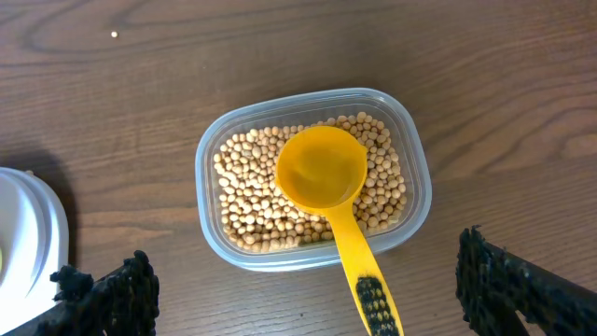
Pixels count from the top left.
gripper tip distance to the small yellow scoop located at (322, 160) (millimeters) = 147
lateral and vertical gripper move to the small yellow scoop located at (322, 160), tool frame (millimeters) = right 20, down 22
